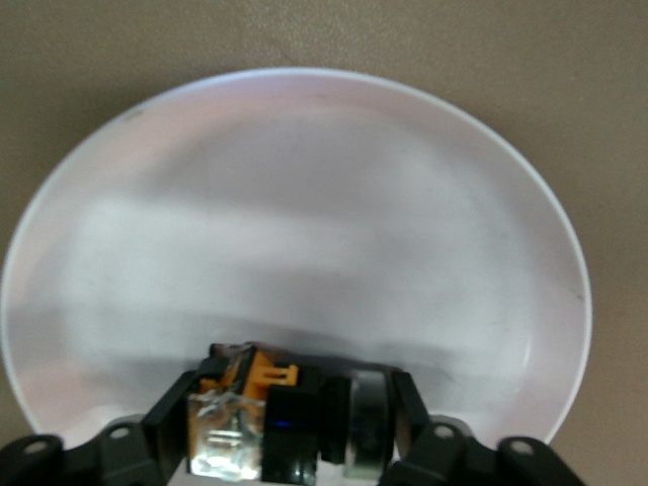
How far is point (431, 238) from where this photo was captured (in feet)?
0.421

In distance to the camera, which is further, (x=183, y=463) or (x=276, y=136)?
(x=183, y=463)

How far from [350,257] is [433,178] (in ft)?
0.120

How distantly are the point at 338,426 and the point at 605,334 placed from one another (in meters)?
0.108

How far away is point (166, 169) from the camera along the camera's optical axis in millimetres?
116

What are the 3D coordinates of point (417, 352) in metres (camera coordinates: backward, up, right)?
(-0.144, -0.040, 0.034)

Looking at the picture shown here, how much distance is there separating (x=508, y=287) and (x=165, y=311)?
0.118 metres

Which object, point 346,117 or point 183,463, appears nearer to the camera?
point 346,117

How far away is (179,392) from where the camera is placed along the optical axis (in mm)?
133

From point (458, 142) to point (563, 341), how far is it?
77 mm

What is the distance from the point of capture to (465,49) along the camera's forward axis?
112mm

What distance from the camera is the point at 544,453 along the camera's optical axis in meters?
0.098

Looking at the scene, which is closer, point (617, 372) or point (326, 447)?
point (326, 447)

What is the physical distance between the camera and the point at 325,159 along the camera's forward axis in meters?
0.118

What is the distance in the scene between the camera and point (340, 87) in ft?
0.331

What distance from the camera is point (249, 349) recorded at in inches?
5.47

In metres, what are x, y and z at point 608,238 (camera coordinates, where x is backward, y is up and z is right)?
(-0.134, 0.002, 0.097)

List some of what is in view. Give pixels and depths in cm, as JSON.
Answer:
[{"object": "tiny orange-and-black switch", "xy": [273, 405], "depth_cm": 12.1}, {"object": "round pale-pink plate", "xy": [305, 201], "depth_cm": 12.3}]
